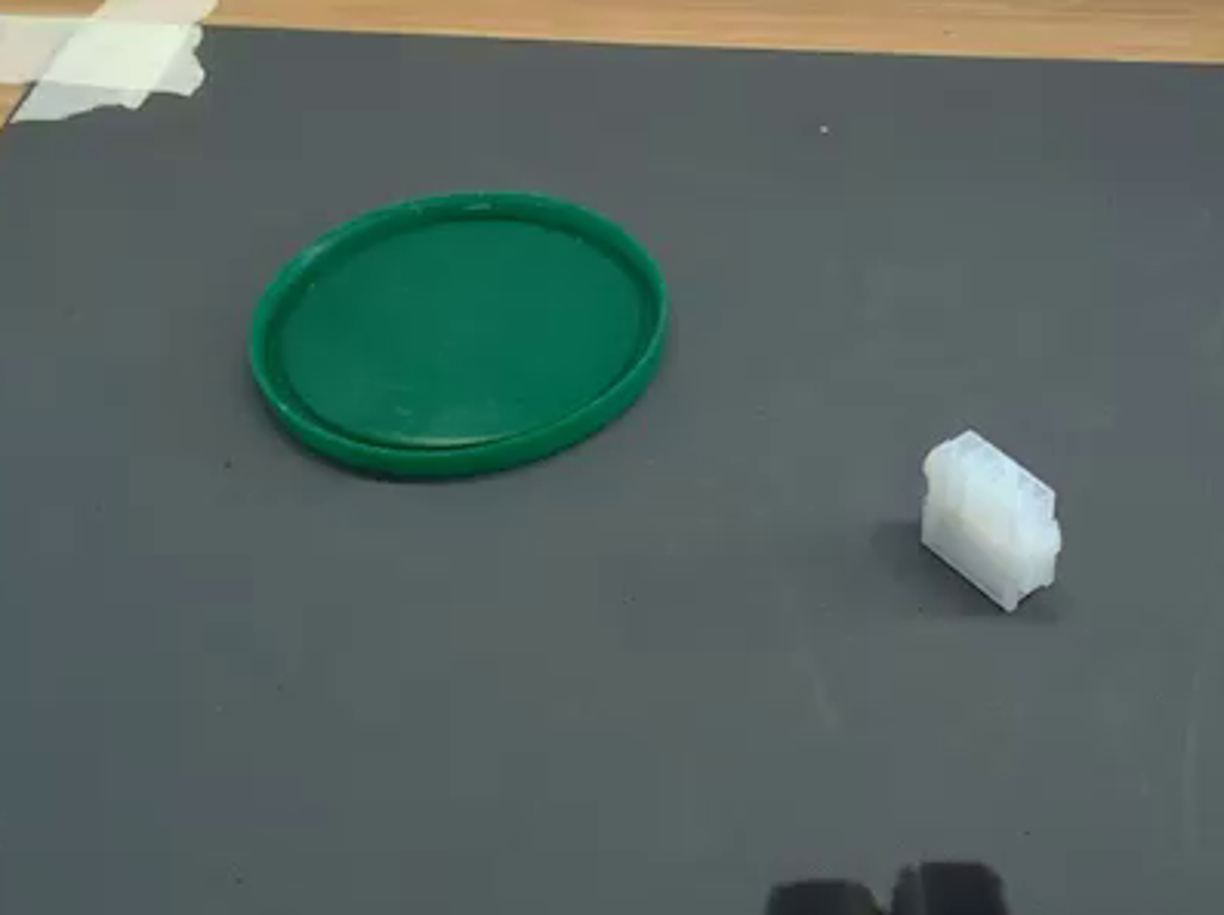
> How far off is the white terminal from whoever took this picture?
347 mm.
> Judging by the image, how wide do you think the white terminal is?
33 mm.
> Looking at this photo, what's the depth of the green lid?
403 mm.
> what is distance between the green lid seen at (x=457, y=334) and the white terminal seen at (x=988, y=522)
128 mm.
